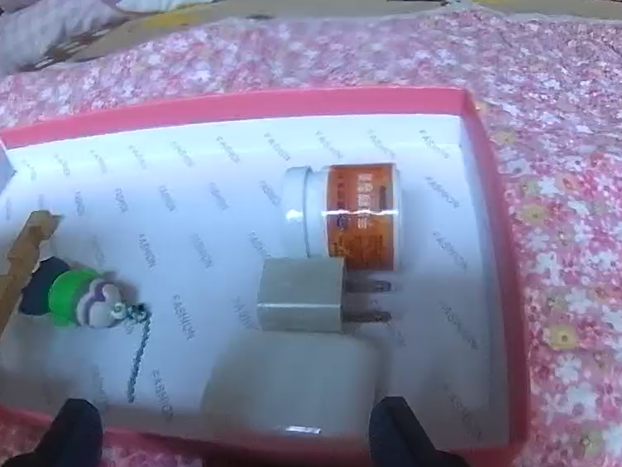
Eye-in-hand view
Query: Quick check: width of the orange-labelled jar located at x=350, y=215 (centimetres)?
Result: I'd estimate 4.1 cm.
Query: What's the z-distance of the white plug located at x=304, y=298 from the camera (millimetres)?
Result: Approximately 166 mm.
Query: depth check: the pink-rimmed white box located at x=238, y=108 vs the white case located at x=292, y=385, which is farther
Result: The pink-rimmed white box is farther.
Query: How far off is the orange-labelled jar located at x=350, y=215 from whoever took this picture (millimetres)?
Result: 170 mm or so.
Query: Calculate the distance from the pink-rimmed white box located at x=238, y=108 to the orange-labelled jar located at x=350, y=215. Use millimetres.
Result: It comes to 115 mm.
